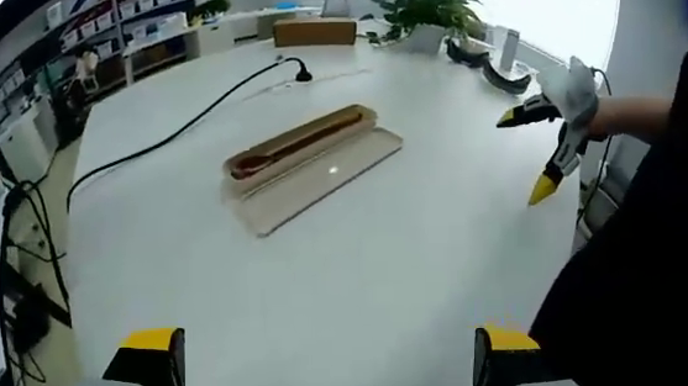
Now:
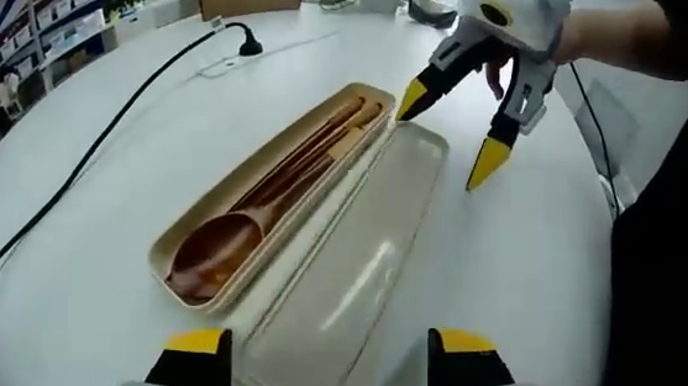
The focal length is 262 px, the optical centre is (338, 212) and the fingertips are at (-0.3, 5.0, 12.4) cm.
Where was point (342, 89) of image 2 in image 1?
[348, 107]
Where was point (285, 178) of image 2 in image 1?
[301, 145]
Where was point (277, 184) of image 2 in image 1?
[296, 147]
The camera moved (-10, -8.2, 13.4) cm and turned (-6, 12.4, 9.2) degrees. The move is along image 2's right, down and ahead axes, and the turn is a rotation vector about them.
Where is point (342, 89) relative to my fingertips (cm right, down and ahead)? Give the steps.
Match in image 1: (348, 107)
Lens distortion: small
Without the rotation = (348, 107) rotated by (6, -12.4, -9.2) degrees = (269, 75)
Disparity in x = 269 - 342 = -73 px
Pixels from centre = 269 - 338 = -69 px
Depth = (focal length * move right - pixels from centre * move ahead) / disparity = (262 * (-10) - (-69) * 13.4) / (-73) = (-2620 - (-924.6)) / (-73) = -1695.4 / (-73) = 23.2 cm
Right of the camera ~ 0.4 cm
Down from the camera ~ -11.8 cm
Offset = (right, down, depth) - fingertips = (0.4, -11.8, 23.2) - (-0.3, 5.0, 12.4) = (0.7, -16.8, 10.8) cm
Between the fingers? no
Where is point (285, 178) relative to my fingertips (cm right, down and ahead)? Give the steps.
Match in image 1: (301, 145)
Lens distortion: small
Without the rotation = (301, 145) rotated by (6, -12.4, -9.2) degrees = (224, 122)
Disparity in x = 224 - 285 = -61 px
Pixels from centre = 224 - 338 = -114 px
Depth = (focal length * move right - pixels from centre * move ahead) / disparity = (262 * (-10) - (-114) * 13.4) / (-61) = (-2620 - (-1527.6)) / (-61) = -1092.4 / (-61) = 17.9 cm
Right of the camera = (x - centre x) * depth / focal length = (285 - 338) * 17.9 / 262 = -3.6 cm
Down from the camera = (y - centre y) * depth / focal length = (178 - 212) * 17.9 / 262 = -2.3 cm
Offset = (right, down, depth) - fingertips = (-3.6, -2.3, 17.9) - (-0.3, 5.0, 12.4) = (-3.3, -7.3, 5.5) cm
Between the fingers? no
